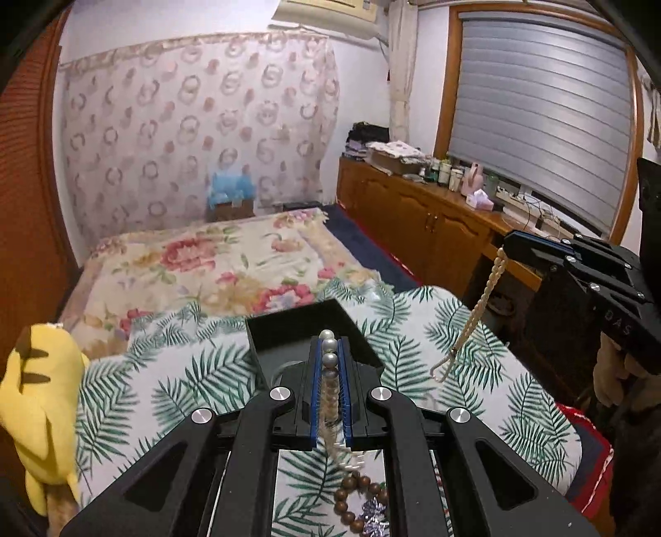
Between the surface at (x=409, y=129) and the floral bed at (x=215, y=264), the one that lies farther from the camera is the surface at (x=409, y=129).
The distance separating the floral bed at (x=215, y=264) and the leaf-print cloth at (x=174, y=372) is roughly 0.8 m.
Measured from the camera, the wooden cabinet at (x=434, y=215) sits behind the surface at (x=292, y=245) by 0.3 m.
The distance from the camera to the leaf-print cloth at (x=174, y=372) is 0.3 m.
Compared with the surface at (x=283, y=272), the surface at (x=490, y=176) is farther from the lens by 0.3 m.
